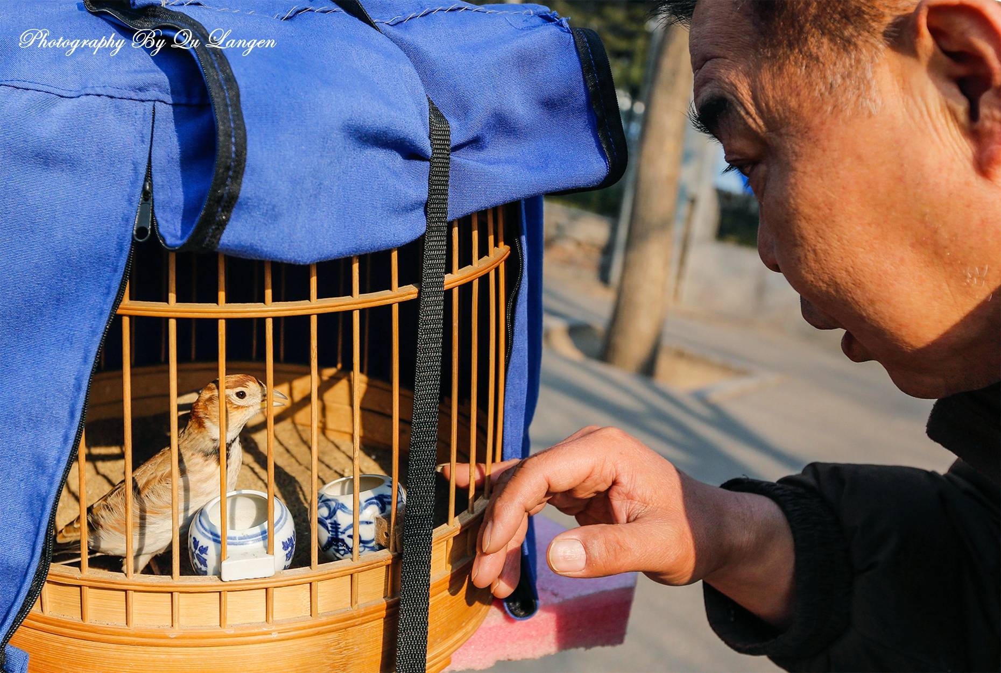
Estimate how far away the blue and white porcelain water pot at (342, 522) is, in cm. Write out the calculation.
Edges: (317, 505), (403, 505)
True size ≈ 3.5 cm
Size in pixels = 403 - 317 = 86 px
Focal length ≈ 1480 px
Depth = focal length · true size / size in pixels = 1480 · 3.5 / 86 = 60.2 cm
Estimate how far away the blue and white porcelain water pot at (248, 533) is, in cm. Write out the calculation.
Edges: (188, 533), (295, 534)
True size ≈ 4.1 cm
Size in pixels = √((295 - 188)² + (534 - 533)²) = 107 px
Depth = focal length · true size / size in pixels = 1480 · 4.1 / 107 = 56.7 cm
